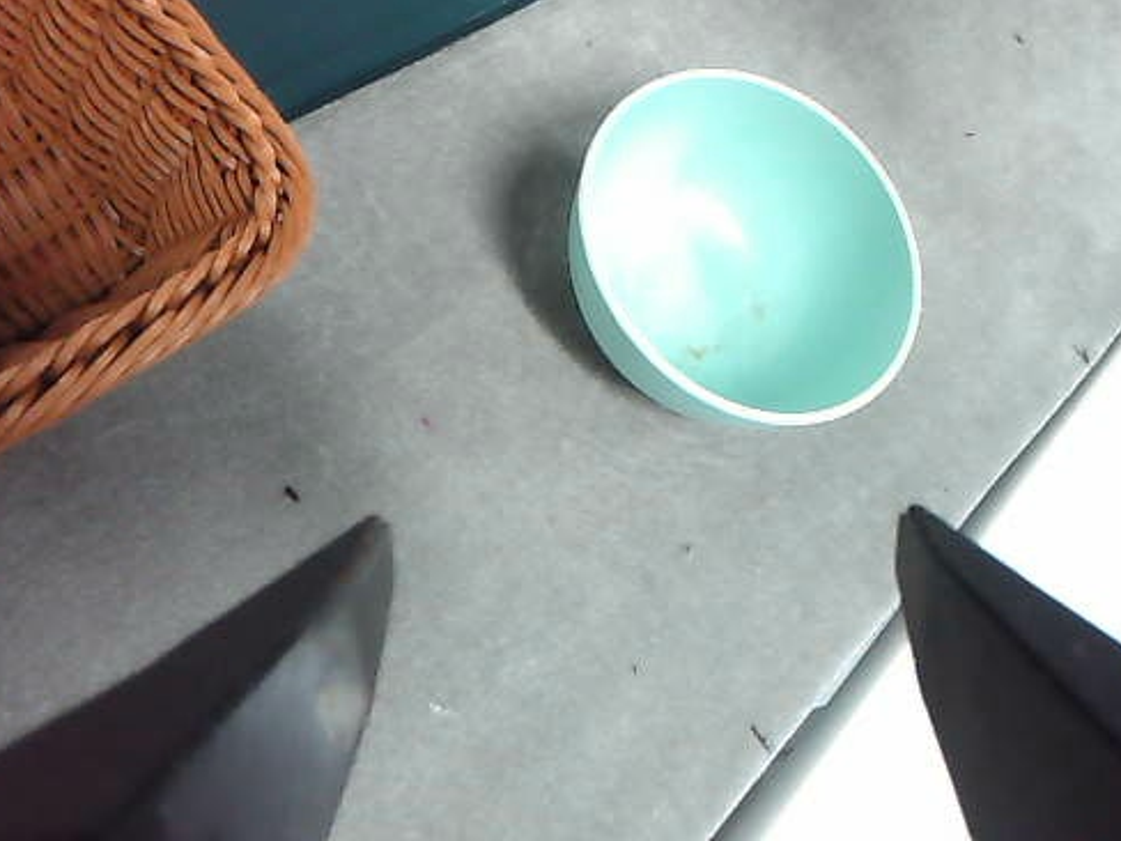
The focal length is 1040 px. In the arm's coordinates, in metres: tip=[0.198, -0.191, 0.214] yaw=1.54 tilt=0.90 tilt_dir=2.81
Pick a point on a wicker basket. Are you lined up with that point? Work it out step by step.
Wicker basket: at (122, 184)
Where the gripper would land if lowered straight down: (402, 718)
Gap right in the picture ≈ -0.095 m
Gap up in the picture ≈ 0.130 m
Picture right, in the arm's axes = (cos(yaw), sin(yaw)) = (cos(1.54), sin(1.54)) = (0.031, 1.000)
Picture up, in the arm's axes = (-sin(yaw), cos(yaw)) = (-1.000, 0.031)
Move = gap right × picture right + gap up × picture up = -0.095 × (0.031, 1.000) + 0.130 × (-1.000, 0.031) = (-0.133, -0.091) m
New position = tip + move = (0.198, -0.191) + (-0.133, -0.091) = (0.065, -0.282) m
Distance to move = √((-0.133)² + (-0.091)²) = 0.161 m
Lined up (within 0.02 m)? 0.161 ≥ 0.02, so no
